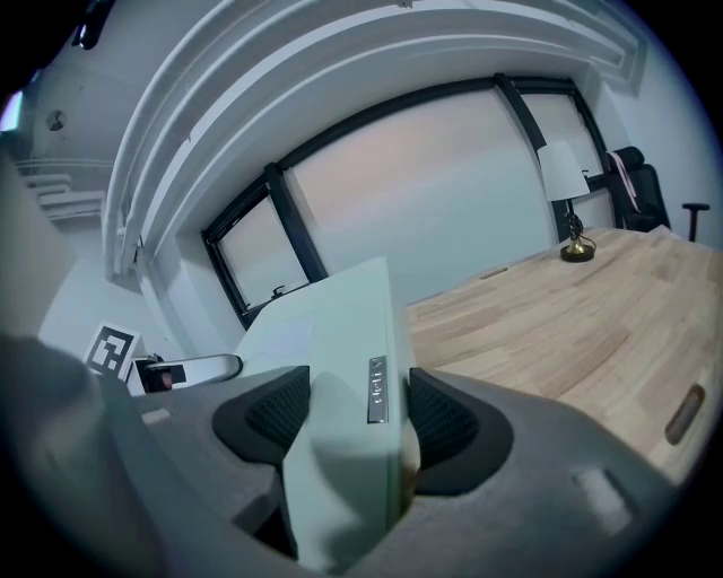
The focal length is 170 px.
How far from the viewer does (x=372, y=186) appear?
88.2 cm

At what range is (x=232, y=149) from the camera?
0.644 m

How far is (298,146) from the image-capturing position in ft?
2.729

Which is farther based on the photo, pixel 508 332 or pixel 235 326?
pixel 235 326

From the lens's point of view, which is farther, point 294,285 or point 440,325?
point 294,285

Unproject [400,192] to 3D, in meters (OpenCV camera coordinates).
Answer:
(0.222, -0.526, 0.861)

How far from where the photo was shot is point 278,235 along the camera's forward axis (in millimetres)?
1080

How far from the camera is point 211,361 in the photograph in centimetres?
13.0

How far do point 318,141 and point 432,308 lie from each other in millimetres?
1091

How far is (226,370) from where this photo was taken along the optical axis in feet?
0.434

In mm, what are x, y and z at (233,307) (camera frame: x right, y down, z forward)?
(-1100, 175, 1281)

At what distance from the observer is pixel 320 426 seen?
80mm

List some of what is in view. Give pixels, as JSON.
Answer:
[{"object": "folder", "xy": [345, 384]}]

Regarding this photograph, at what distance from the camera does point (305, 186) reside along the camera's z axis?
956 mm

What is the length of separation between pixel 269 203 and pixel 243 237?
35.9 cm

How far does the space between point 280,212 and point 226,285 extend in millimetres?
850

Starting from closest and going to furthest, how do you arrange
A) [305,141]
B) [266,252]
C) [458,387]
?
[458,387], [305,141], [266,252]

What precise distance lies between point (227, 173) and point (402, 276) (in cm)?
120.6
